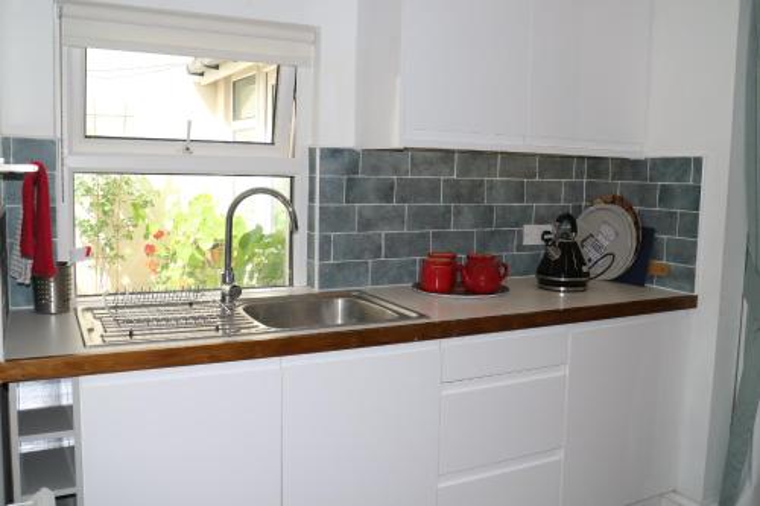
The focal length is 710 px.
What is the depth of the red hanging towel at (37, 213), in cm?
195.2
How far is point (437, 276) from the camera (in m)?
2.654
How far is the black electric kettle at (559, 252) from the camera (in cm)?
278.3
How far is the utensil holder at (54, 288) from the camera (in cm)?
214.5
